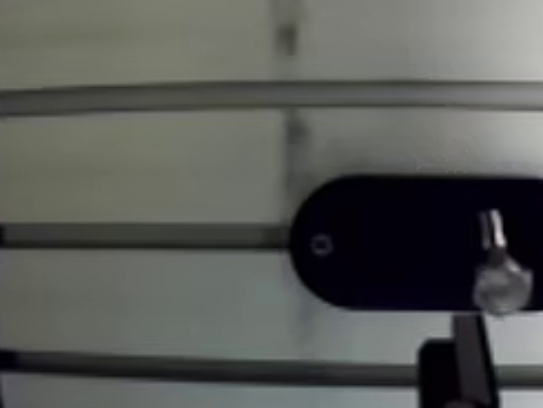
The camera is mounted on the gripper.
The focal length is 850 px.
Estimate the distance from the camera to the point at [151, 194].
303 mm
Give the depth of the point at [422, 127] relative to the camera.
284 mm
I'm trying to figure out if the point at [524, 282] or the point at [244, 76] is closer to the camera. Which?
The point at [524, 282]
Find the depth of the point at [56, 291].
317 mm
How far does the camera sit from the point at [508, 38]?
274 mm
